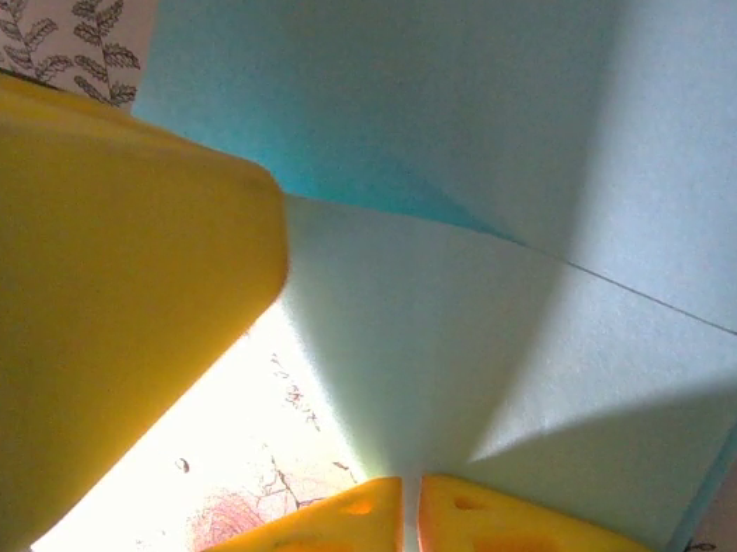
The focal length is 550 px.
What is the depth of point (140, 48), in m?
0.101
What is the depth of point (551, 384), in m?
0.073
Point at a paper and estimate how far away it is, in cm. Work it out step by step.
Location: (475, 357)
Opposite edges: (298, 335), (725, 437)
Size in the image = √((725 - 298)² + (437 - 335)²) = 439 px
True size ≈ 6.7 cm
Distance = focal length · true size / size in the image = 550 · 6.7 / 439 = 8.4 cm
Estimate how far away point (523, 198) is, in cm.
6.8
